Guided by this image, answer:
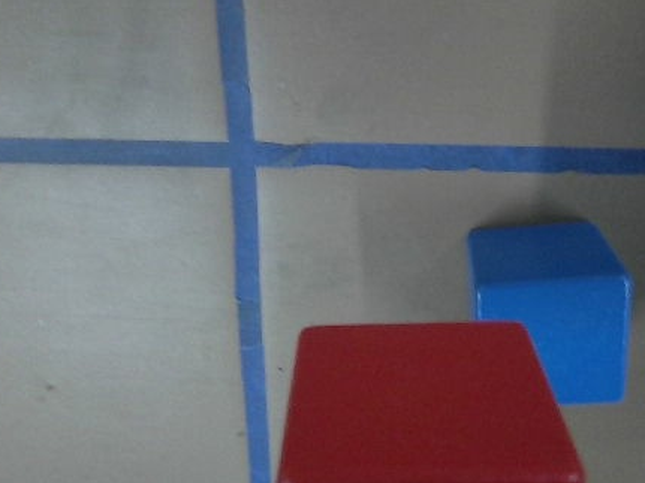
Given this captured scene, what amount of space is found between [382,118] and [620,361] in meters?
0.118

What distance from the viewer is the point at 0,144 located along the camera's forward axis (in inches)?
10.94

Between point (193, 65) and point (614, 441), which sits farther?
point (614, 441)

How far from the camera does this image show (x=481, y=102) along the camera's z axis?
0.819 ft

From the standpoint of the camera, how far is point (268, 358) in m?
0.300

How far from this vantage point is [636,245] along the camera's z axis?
0.859ft

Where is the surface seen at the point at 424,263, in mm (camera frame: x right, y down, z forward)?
(41, 9, 275)

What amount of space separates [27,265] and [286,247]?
11.0 cm

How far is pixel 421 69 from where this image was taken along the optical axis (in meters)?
0.248

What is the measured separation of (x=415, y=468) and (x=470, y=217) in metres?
0.168

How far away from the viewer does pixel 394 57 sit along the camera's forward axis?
0.813ft

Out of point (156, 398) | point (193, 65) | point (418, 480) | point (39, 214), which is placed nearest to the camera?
point (418, 480)

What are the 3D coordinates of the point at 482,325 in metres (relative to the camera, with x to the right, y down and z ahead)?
(0.034, 0.018, 0.147)

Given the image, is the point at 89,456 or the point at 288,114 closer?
the point at 288,114

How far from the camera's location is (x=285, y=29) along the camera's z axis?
249mm

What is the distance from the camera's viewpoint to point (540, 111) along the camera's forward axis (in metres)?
0.248

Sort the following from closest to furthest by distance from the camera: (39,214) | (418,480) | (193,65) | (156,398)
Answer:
(418,480) < (193,65) < (39,214) < (156,398)

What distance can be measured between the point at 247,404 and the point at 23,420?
10.7 centimetres

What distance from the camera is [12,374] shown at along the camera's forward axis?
0.319 meters

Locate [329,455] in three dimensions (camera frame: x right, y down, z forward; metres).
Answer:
(0.001, 0.035, 0.113)

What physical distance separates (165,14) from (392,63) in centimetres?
8.2

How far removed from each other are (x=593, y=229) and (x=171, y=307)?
172 millimetres

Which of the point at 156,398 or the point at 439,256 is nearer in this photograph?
the point at 439,256
